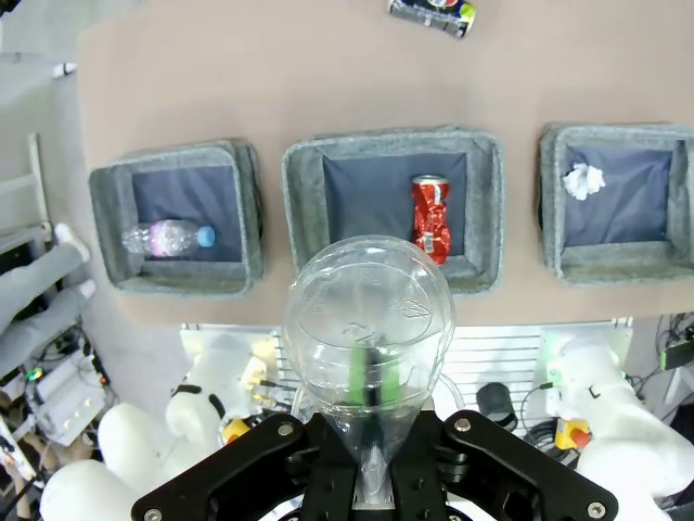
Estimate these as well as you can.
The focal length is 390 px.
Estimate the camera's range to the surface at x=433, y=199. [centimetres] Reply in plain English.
I'd estimate 51.1 centimetres.
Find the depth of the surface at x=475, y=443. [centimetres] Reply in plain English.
It's 9.2 centimetres away.
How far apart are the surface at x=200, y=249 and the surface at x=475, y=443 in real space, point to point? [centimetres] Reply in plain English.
That's roughly 62.4 centimetres.
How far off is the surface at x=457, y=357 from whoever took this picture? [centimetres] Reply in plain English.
It's roughly 81.6 centimetres from the lens.
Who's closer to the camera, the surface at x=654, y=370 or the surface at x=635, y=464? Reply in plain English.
The surface at x=635, y=464 is the nearer one.
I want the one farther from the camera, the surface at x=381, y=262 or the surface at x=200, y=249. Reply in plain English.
The surface at x=200, y=249 is further.
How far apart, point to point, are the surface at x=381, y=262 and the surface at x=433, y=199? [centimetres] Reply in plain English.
Somewhere around 41.6 centimetres.
